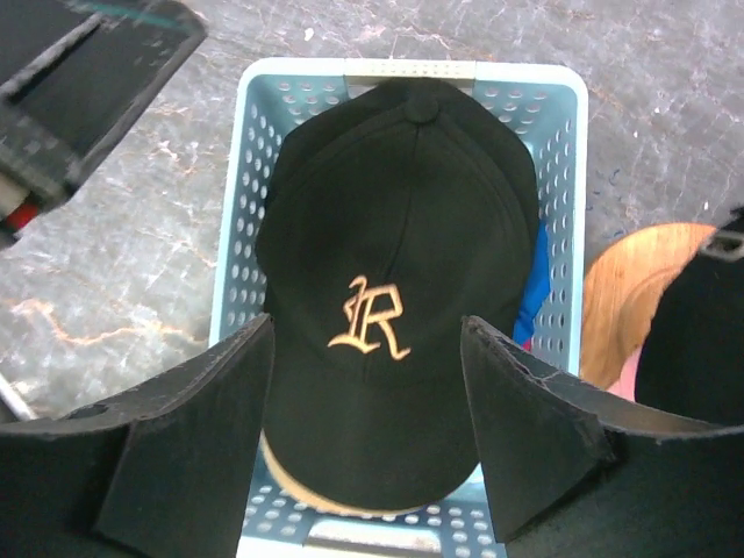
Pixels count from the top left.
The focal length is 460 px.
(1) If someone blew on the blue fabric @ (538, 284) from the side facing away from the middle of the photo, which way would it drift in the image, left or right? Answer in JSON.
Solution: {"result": "left"}
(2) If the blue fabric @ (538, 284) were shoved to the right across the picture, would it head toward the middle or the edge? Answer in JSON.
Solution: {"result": "the edge"}
